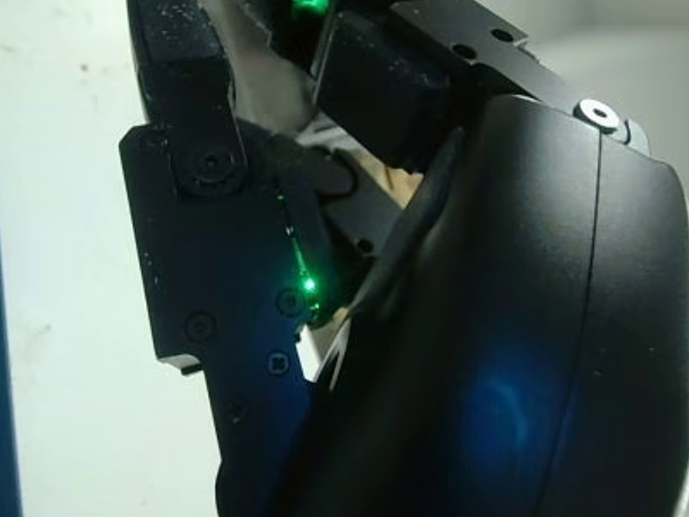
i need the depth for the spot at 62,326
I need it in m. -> The spot at 62,326 has a depth from the camera of 0.30 m.
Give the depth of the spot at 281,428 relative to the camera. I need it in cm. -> The depth of the spot at 281,428 is 7 cm.
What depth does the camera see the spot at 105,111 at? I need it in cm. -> Relative to the camera, the spot at 105,111 sits at a depth of 38 cm.
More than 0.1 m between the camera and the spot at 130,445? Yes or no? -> yes
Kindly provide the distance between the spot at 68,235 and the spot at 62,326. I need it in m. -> The actual distance between the spot at 68,235 and the spot at 62,326 is close to 0.06 m.
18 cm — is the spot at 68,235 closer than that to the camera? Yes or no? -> no
